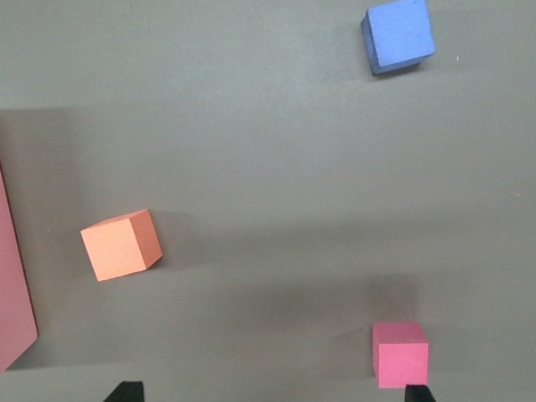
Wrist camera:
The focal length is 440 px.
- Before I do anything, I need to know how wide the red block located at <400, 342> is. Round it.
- about 6 centimetres
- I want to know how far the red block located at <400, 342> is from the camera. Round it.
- about 52 centimetres
